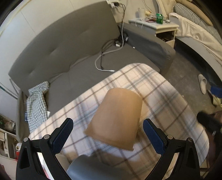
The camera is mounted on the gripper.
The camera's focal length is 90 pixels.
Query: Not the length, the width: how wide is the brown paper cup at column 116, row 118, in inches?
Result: ~2.7 inches
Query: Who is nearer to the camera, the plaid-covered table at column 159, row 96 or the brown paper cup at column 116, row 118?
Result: the brown paper cup
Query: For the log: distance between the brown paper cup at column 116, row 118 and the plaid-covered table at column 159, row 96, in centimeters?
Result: ~13.6 centimeters
